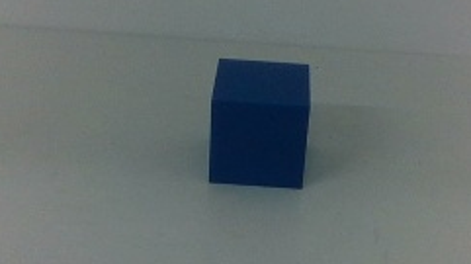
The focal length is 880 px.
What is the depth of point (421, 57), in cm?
64.5
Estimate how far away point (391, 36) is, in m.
0.646
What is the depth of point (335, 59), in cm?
63.2
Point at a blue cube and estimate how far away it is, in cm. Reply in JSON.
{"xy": [262, 122], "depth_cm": 45.6}
